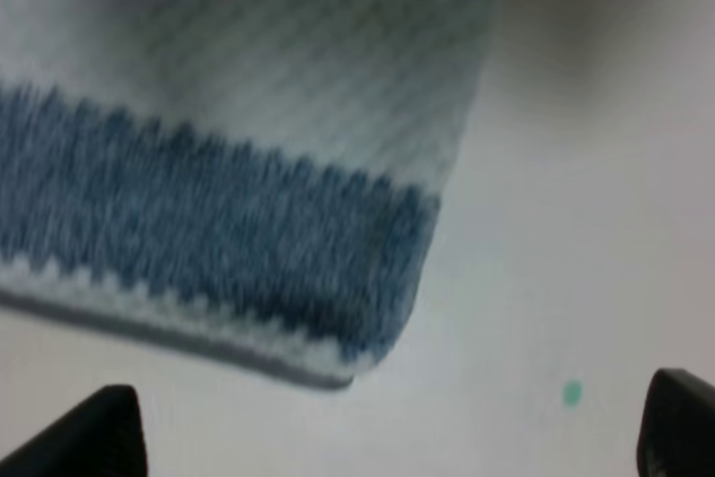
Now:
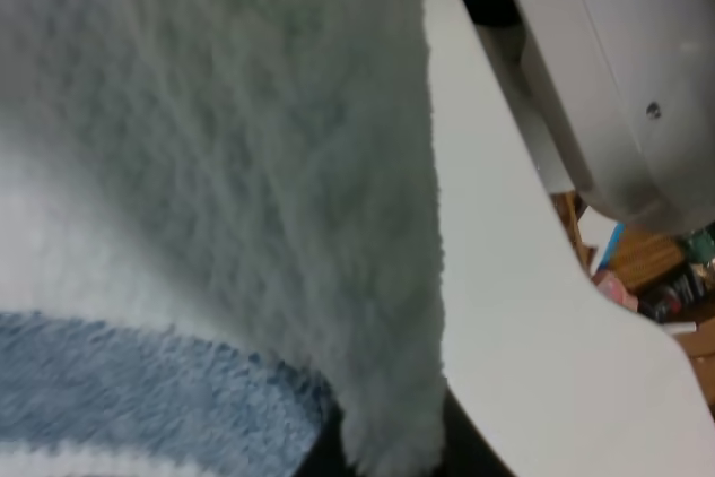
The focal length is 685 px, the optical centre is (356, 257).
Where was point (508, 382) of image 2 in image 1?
out of view
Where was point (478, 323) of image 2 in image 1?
out of view
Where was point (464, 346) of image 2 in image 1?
out of view
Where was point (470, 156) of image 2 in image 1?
out of view
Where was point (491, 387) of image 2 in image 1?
out of view
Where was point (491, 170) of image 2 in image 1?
out of view
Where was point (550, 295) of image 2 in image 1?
out of view
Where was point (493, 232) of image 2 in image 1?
out of view
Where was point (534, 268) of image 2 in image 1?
out of view
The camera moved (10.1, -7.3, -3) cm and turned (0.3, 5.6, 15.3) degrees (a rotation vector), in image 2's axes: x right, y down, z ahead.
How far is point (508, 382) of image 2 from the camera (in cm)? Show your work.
Same point in image 1: out of view, so can't triangulate
Estimated depth ≈ 26.3 cm
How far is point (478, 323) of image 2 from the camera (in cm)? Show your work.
Same point in image 1: out of view, so can't triangulate
Estimated depth ≈ 25.2 cm
